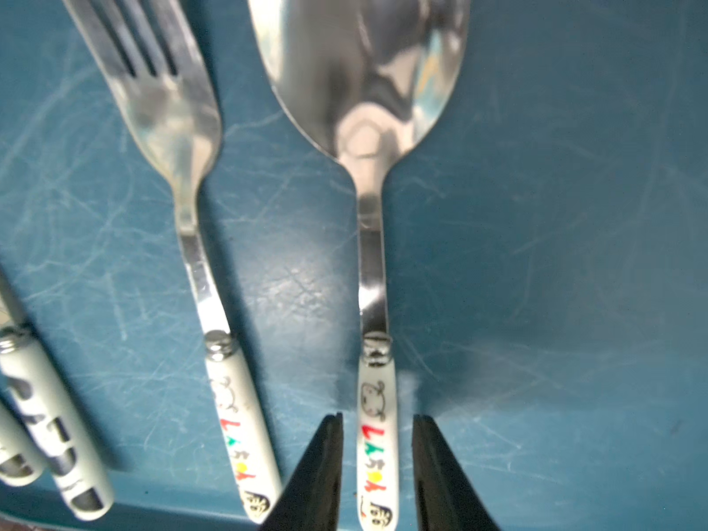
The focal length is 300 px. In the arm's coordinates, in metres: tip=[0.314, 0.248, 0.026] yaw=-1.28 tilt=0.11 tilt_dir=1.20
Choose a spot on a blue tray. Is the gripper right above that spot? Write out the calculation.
Blue tray: at (595, 203)
Spot straight below the gripper: (377, 431)
Offset right in the picture ≈ 0.050 m
Offset up in the picture ≈ 0.070 m
Picture right, in the arm's axes = (cos(yaw), sin(yaw)) = (cos(-1.28), sin(-1.28)) = (0.287, -0.958)
Picture up, in the arm's axes = (-sin(yaw), cos(yaw)) = (0.958, 0.287)
Move = offset right · picture right + offset up · picture up = 0.050 · (0.287, -0.958) + 0.070 · (0.958, 0.287) = (0.081, -0.028) m
New position = tip + move = (0.314, 0.248) + (0.081, -0.028) = (0.395, 0.220) m
Distance to move = √(0.081² + (-0.028)²) = 0.086 m
Lined up (within 0.02 m)? 0.086 ≥ 0.02, so no
